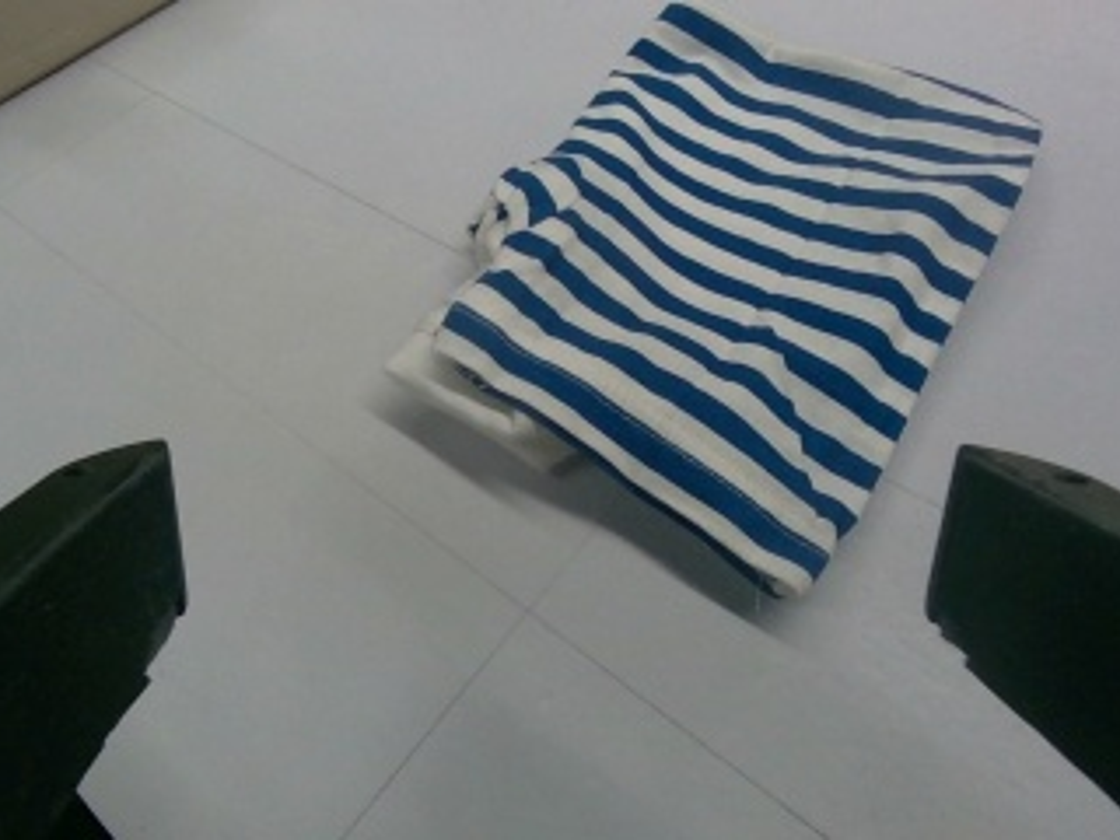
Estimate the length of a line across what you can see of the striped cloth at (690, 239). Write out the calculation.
Actual size ≈ 13.9 cm
Edge pixels: (543, 158), (927, 369)
Size in the image = √((927 - 543)² + (369 - 158)²) = 438 px
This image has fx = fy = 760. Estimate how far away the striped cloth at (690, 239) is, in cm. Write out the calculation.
Depth = focal length · actual size / size in the image = 760 · 13.9 / 438 = 24.1 cm
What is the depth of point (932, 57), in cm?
31.6
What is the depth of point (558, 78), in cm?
33.8
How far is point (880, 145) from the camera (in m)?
0.271
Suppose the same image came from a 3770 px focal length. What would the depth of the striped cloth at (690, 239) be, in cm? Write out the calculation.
Depth = focal length · actual size / size in the image = 3770 · 13.9 / 438 = 119.6 cm
